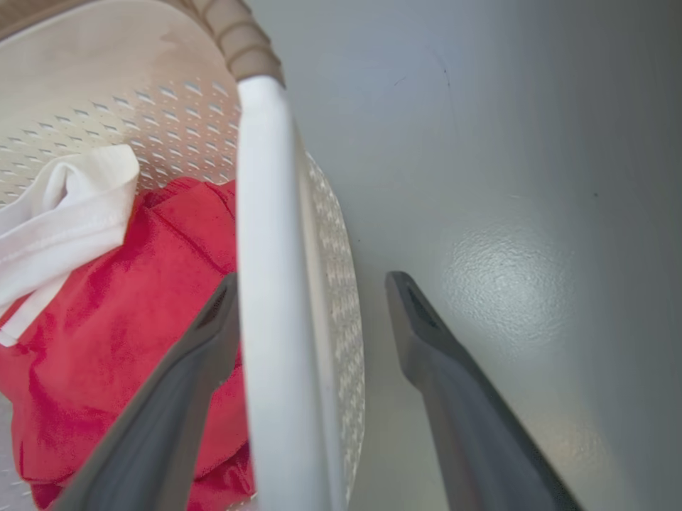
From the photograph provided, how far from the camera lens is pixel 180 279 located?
0.507 ft

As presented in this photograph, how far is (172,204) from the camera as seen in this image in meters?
0.166

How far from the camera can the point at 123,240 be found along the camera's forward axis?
15.6 centimetres

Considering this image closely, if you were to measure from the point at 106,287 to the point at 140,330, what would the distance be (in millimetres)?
28

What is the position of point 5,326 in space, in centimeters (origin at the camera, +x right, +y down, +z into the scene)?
(-16.8, 3.6, 15.3)

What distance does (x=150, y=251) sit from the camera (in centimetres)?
15.8

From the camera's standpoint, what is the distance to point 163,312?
0.153 meters

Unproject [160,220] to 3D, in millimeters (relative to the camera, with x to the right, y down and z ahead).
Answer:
(-89, -17, 163)

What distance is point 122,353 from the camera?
5.89 inches

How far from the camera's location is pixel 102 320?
149mm

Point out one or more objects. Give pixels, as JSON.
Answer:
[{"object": "handle bar", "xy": [268, 249]}]

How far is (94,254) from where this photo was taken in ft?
0.504

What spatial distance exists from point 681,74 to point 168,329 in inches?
9.95

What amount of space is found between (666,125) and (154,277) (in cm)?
24.7
